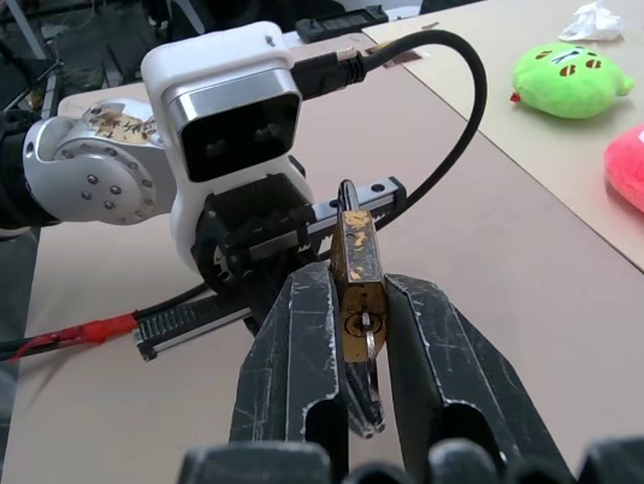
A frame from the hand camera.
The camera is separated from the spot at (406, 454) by 7 cm.
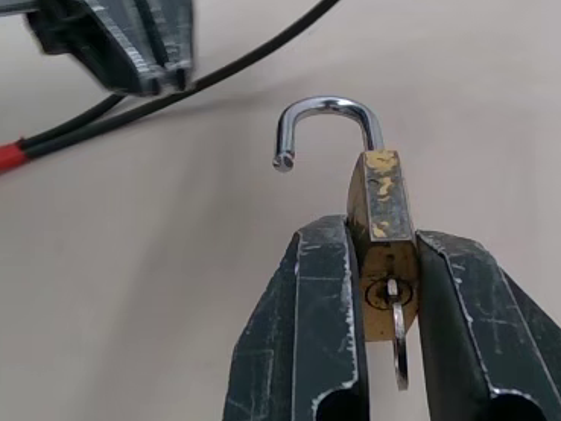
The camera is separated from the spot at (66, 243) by 25 cm.
